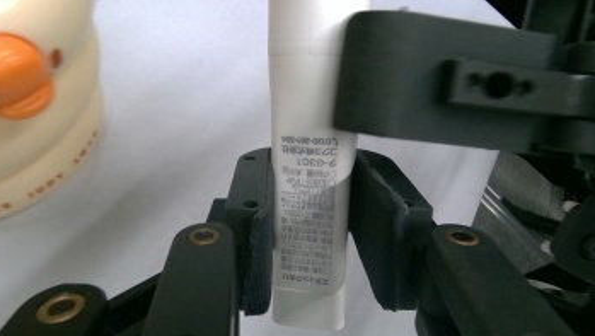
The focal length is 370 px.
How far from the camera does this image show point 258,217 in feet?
0.257

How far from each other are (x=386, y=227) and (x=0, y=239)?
0.149m

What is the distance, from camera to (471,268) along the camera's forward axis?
6.4 cm

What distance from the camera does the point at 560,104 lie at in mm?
70

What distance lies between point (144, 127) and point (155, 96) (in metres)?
0.020

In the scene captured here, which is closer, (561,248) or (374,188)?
(374,188)

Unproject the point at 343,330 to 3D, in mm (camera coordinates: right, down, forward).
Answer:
(23, 82, 186)

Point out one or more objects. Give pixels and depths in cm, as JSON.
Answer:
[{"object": "cup", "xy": [7, 101], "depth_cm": 8.5}]

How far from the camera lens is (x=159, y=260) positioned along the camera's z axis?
162mm

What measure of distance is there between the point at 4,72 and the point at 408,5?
32.6 centimetres

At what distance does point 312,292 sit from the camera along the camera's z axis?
104 mm

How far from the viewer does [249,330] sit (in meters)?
0.166

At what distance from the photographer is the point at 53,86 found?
0.095 metres

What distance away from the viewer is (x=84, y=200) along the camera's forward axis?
0.159m

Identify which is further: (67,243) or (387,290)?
(67,243)

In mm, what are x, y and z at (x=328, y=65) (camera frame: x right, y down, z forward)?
(7, -23, 85)

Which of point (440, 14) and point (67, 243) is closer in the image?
point (67, 243)

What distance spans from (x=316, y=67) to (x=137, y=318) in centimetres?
6.4
